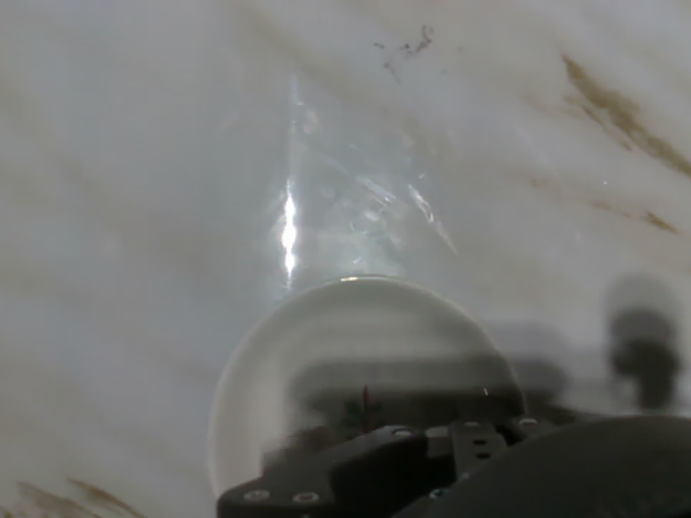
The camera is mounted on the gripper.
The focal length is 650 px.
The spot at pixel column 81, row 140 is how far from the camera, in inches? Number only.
9.1
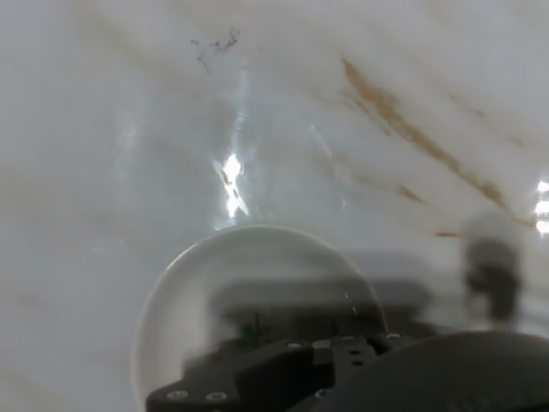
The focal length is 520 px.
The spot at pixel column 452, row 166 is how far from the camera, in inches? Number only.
9.2
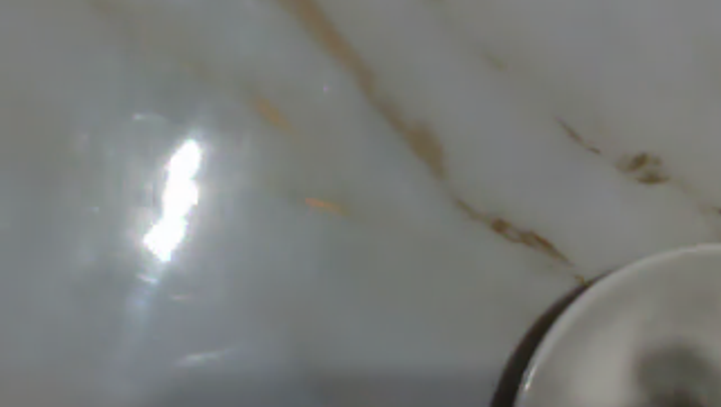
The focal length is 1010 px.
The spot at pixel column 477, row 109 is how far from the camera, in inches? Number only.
9.4
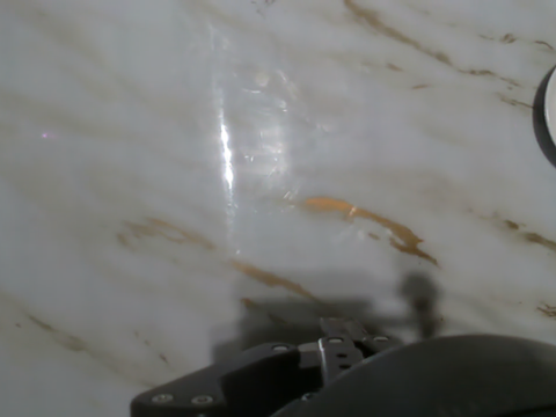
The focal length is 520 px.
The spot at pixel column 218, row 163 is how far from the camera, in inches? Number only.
15.7
